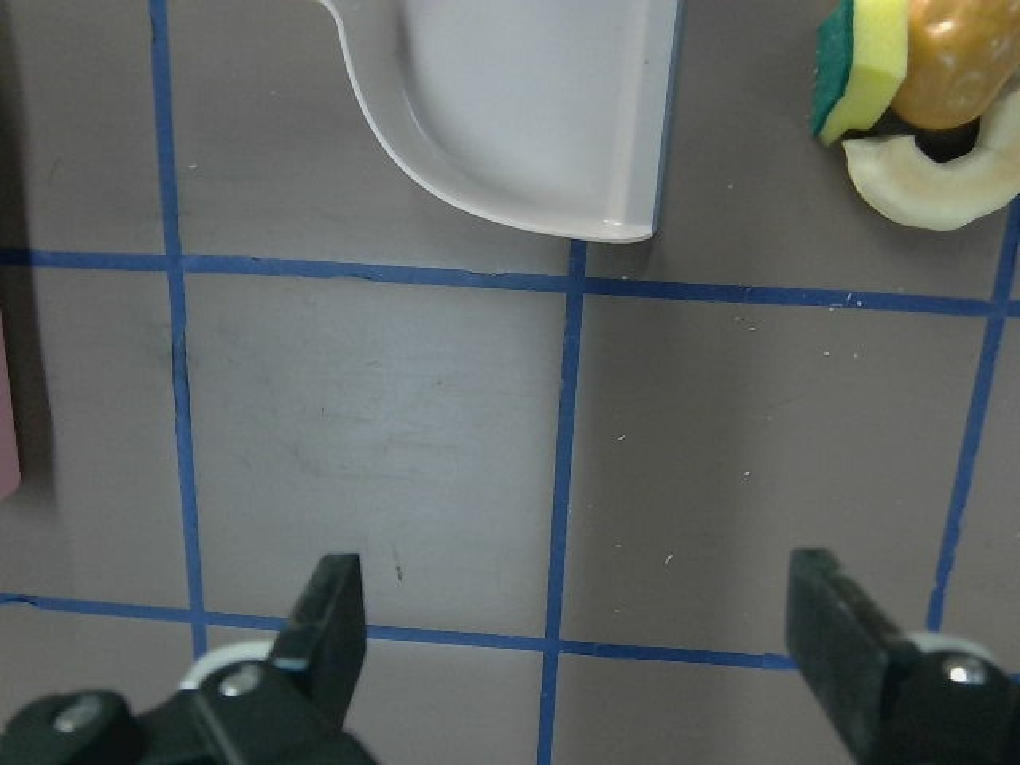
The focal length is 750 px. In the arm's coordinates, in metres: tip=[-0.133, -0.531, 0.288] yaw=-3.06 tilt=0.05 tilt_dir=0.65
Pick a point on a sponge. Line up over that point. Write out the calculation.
Sponge: pixel (866, 35)
Where the gripper would land: (572, 333)
Offset right in the image ≈ 0.141 m
Offset up in the image ≈ 0.150 m
Image right, in the arm's axes = (cos(yaw), sin(yaw)) = (cos(-3.06), sin(-3.06)) = (-0.997, -0.082)
Image up, in the arm's axes = (-sin(yaw), cos(yaw)) = (0.082, -0.997)
Move = offset right * image right + offset up * image up = 0.141 * (-0.997, -0.082) + 0.150 * (0.082, -0.997) = (-0.128, -0.161) m
New position = tip + move = (-0.133, -0.531) + (-0.128, -0.161) = (-0.261, -0.692) m
Length of the move = sqrt((-0.128)^2 + (-0.161)^2) = 0.206 m
Lined up already (within 0.02 m)? 0.206 >= 0.02, so no
